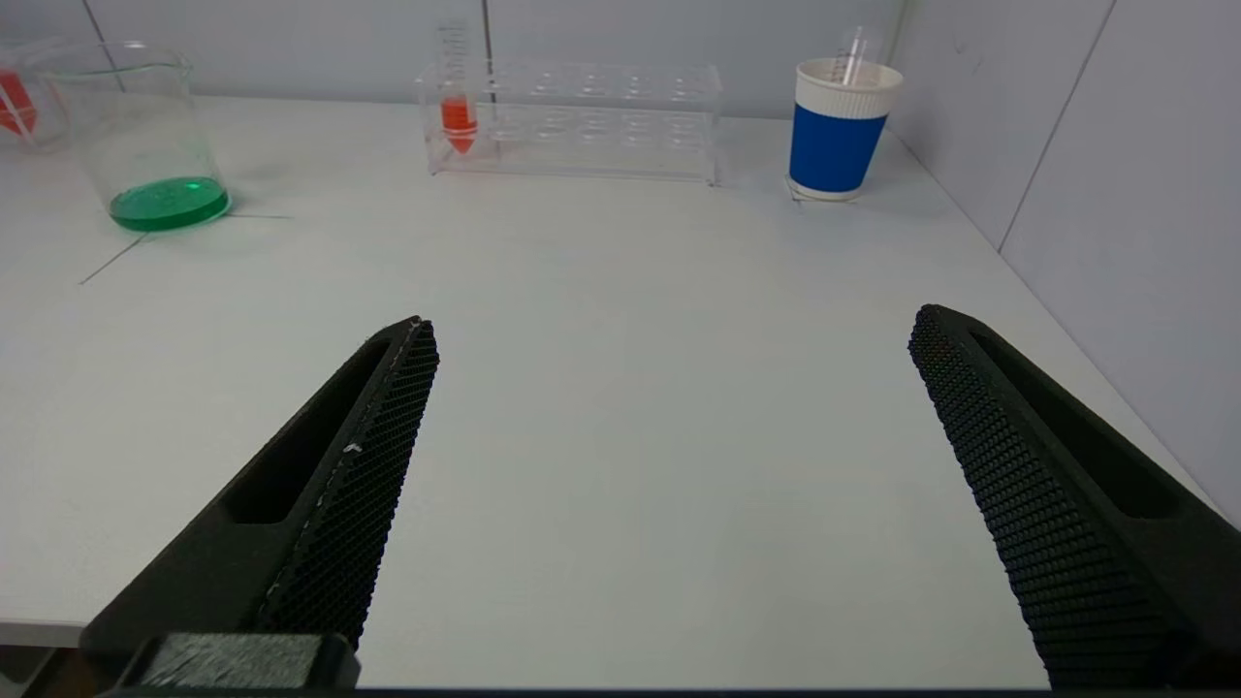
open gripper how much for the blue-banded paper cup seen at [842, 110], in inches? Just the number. 2.5
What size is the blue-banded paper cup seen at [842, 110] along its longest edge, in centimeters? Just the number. 8.9
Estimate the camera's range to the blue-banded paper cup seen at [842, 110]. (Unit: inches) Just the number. 17.8
